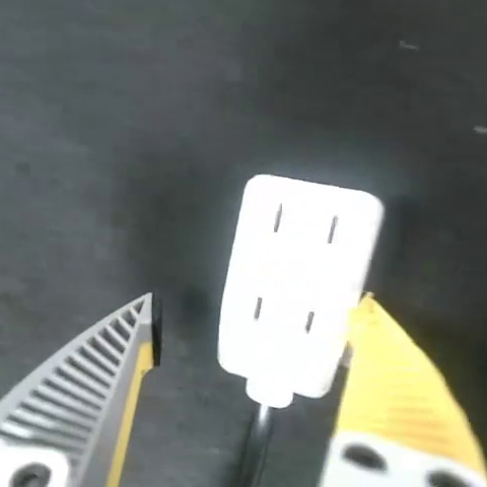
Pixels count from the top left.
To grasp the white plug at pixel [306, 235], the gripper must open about 1 in.
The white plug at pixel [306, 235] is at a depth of 4 in.
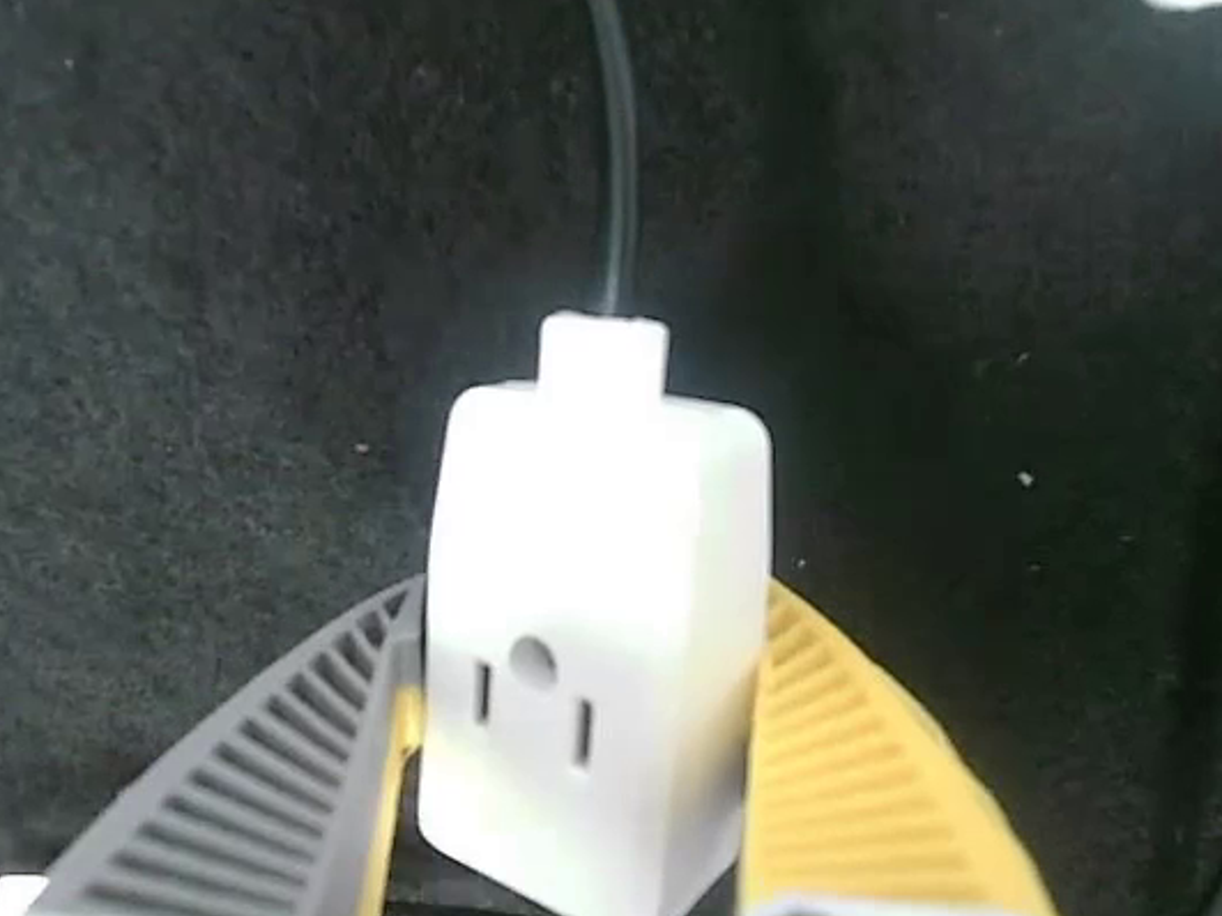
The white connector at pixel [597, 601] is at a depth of 4 in.
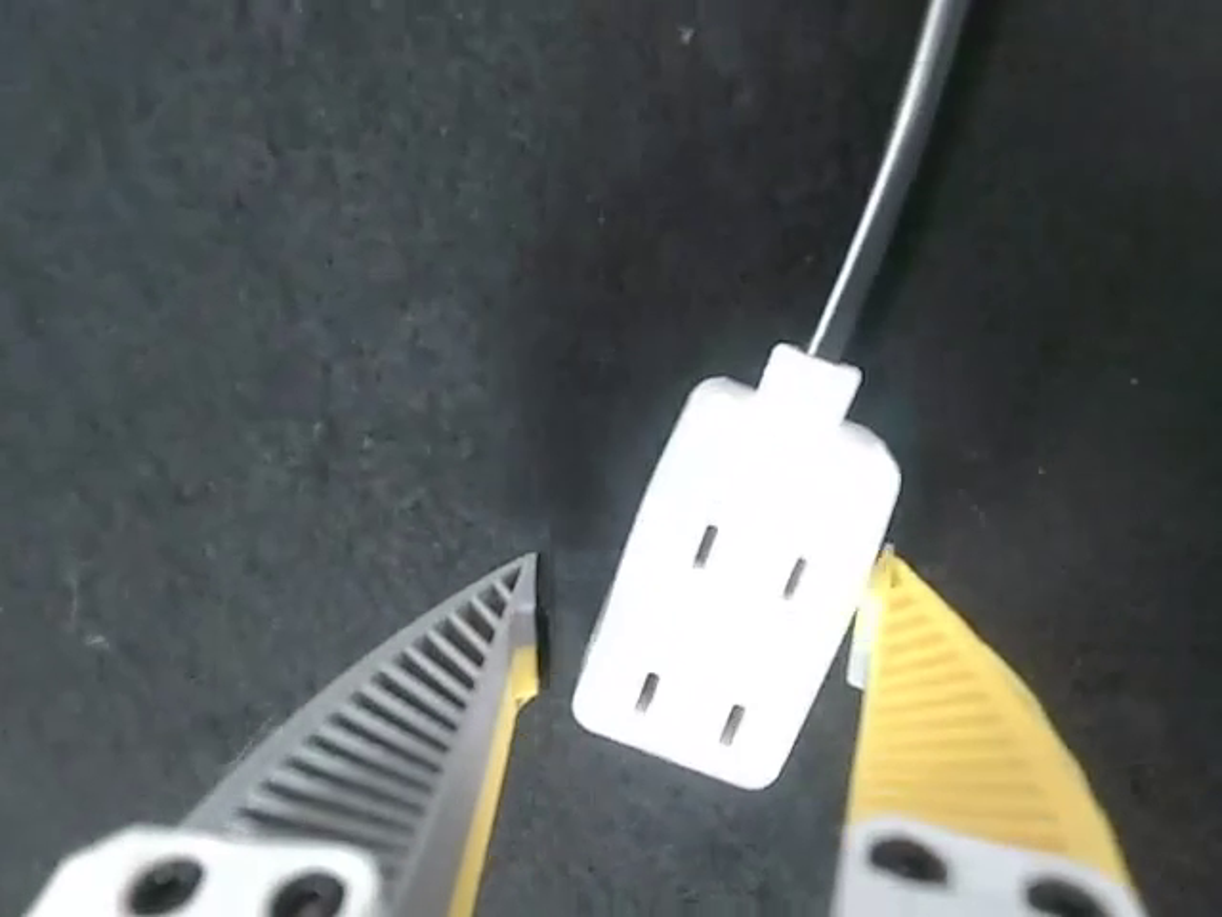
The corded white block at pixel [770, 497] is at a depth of 4 in.
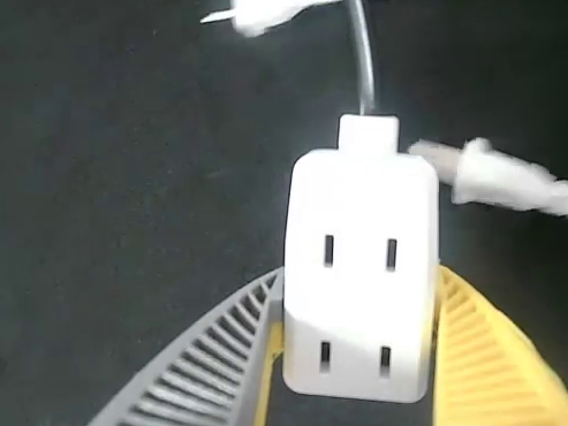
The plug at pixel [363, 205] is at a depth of 4 in.
